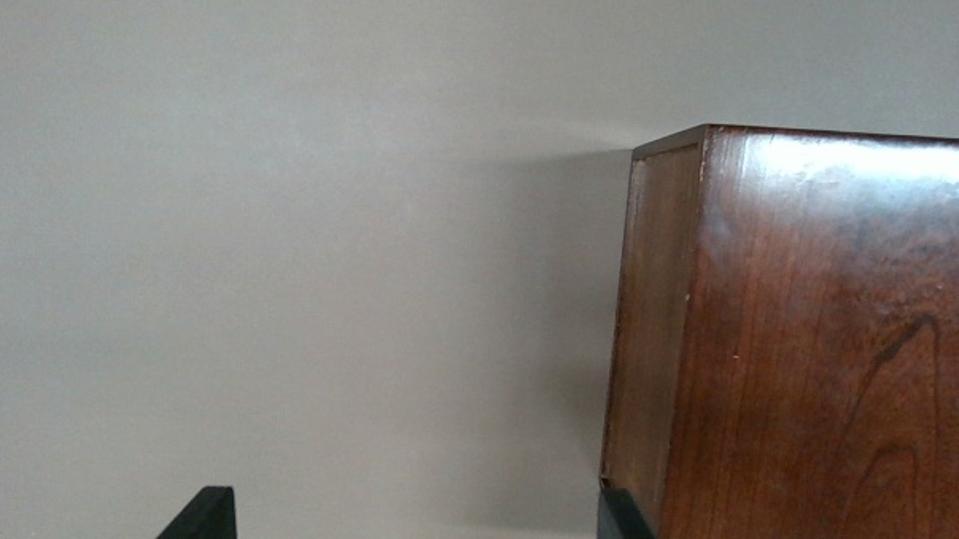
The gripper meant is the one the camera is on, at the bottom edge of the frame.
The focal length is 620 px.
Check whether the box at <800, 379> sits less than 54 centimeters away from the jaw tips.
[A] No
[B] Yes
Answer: B
